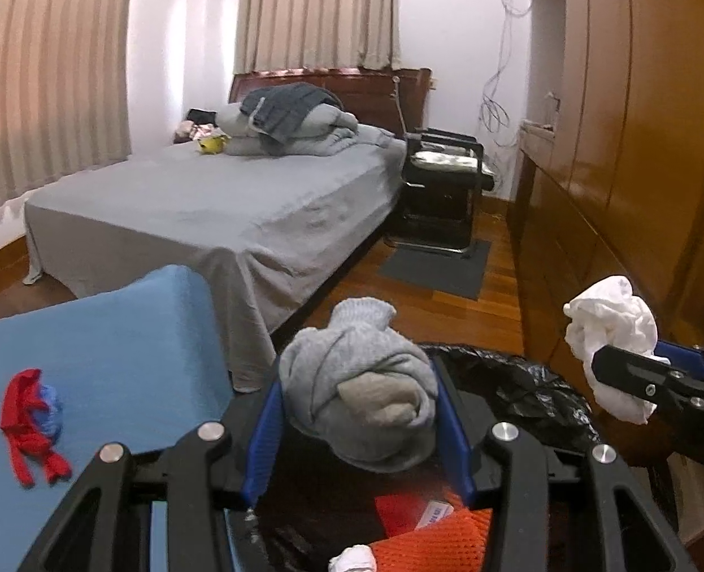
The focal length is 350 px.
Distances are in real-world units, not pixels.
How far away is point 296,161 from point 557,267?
1268 millimetres

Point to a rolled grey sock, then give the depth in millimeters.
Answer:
(360, 393), 92 millimeters

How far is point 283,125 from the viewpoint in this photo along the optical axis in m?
1.630

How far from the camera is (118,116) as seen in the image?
6.866 ft

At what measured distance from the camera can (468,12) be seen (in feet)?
6.220

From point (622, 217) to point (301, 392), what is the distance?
29.16 inches

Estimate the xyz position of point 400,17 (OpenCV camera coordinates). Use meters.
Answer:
(0.359, -2.064, 2.070)

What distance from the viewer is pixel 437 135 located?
1747mm

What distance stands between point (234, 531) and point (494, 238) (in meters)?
2.243

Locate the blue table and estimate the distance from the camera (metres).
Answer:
(131, 330), 0.401 metres

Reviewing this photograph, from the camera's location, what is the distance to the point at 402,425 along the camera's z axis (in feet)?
0.292

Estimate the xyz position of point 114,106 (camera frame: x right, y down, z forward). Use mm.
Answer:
(-1910, -1424, 2020)

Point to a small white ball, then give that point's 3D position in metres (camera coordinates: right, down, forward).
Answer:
(353, 566), at (-0.001, 0.284, 0.266)

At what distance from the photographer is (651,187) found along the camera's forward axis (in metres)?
0.420

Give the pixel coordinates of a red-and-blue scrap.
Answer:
(31, 421)

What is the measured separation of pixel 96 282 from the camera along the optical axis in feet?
3.776

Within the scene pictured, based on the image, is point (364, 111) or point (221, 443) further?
point (364, 111)

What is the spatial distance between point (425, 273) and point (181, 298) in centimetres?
131.6

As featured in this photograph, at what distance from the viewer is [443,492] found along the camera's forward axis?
338 millimetres

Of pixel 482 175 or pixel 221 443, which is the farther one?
pixel 482 175

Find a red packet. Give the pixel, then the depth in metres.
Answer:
(403, 511), 0.330 metres
